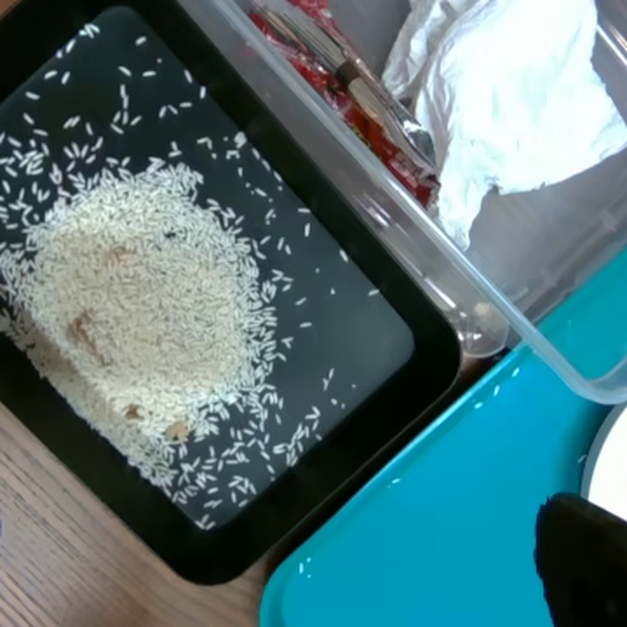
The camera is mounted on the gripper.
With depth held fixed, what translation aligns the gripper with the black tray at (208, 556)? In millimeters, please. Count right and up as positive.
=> [-34, -184]
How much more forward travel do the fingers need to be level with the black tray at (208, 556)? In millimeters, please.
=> 150
